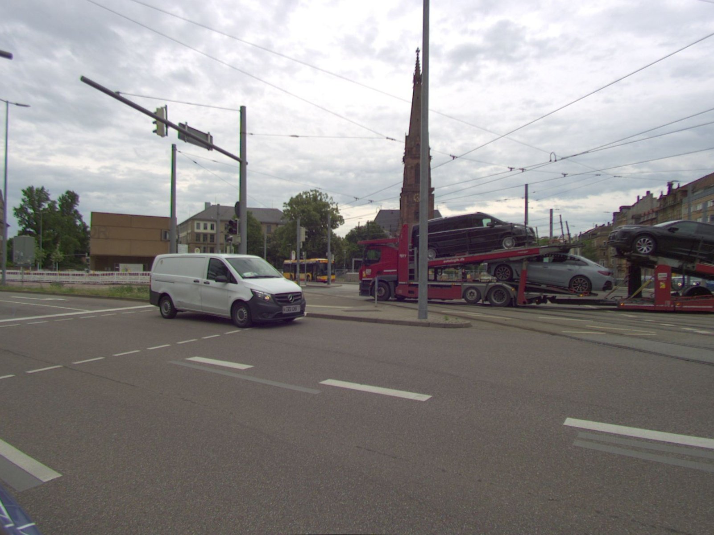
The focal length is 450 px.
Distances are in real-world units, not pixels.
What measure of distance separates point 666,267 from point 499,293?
688cm

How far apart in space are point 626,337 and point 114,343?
10549 millimetres

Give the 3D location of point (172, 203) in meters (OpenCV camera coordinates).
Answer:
(-8.75, -2.95, 20.82)

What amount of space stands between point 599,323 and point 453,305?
24.8 feet

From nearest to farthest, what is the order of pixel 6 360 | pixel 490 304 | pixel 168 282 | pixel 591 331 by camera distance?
pixel 6 360 → pixel 591 331 → pixel 168 282 → pixel 490 304

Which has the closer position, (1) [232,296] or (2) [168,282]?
(1) [232,296]

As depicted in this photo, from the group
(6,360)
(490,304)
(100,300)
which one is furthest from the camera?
(100,300)

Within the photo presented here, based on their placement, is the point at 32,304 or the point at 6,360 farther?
the point at 32,304

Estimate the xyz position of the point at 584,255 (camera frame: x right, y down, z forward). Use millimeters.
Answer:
(8705, -447, 17320)

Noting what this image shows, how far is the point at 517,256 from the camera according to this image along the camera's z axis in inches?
709

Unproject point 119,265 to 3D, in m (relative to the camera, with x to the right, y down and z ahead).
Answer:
(-27.45, -0.23, 50.67)

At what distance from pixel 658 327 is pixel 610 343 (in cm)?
411

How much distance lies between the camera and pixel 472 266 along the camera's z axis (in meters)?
19.1

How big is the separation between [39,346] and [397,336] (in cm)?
724

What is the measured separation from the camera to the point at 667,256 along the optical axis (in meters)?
16.8

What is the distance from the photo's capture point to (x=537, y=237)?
17.9 m

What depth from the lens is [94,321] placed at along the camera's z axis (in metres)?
12.4

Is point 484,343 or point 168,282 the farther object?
point 168,282

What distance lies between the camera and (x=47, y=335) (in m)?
9.65

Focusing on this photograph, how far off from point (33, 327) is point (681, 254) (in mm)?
21222

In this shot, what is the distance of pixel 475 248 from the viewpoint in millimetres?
18959

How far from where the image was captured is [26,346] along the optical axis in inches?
332

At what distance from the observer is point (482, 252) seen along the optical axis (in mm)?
19151
